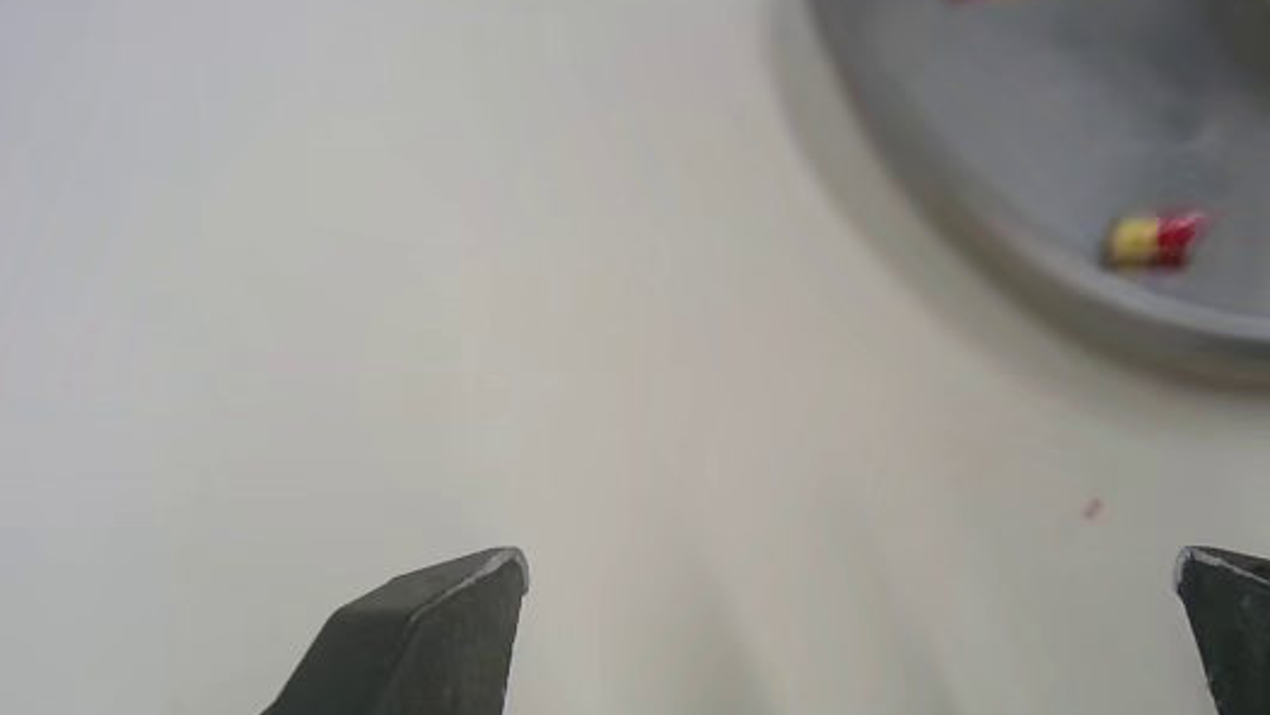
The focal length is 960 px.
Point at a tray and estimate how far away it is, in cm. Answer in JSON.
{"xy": [1094, 90], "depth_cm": 21.0}
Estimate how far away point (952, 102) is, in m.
0.211
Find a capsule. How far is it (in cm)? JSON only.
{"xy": [1143, 240], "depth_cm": 18.4}
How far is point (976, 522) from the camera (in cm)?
16.5
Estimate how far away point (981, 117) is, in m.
0.209
